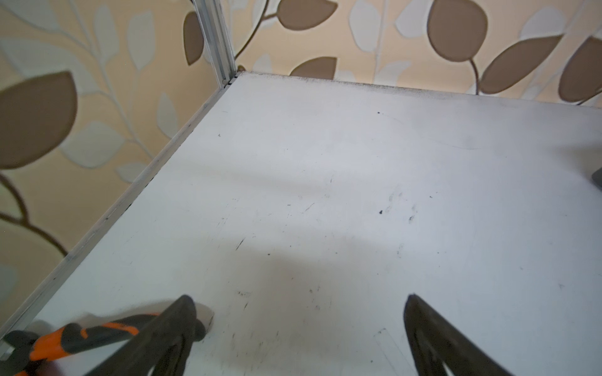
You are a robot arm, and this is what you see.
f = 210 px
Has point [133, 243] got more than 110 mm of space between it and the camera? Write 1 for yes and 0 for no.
1
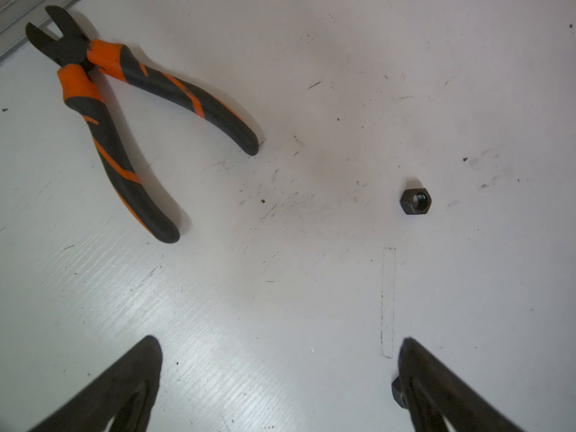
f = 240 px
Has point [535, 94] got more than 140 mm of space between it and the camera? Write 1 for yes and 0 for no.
1
